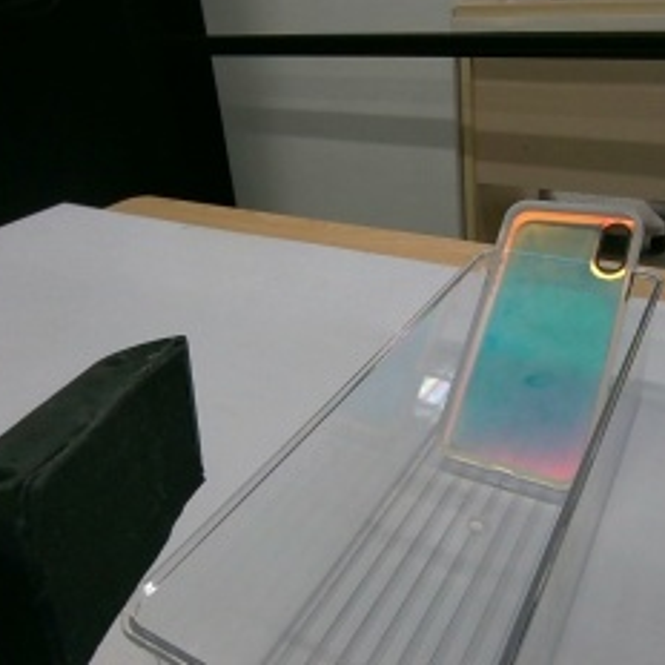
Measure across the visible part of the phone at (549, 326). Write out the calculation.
True size ≈ 14.7 cm
Endpoints: (504, 474), (586, 205)
Size in pixels = √((586 - 504)² + (474 - 205)²) = 281 px
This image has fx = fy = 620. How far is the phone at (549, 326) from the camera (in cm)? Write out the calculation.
Depth = focal length × true size / size in pixels = 620 × 14.7 / 281 = 32.4 cm
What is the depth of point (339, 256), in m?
0.530
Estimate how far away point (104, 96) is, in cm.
137.7
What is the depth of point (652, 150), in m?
1.375
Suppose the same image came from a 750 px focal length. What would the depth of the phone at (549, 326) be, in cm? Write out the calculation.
Depth = focal length × true size / size in pixels = 750 × 14.7 / 281 = 39.2 cm
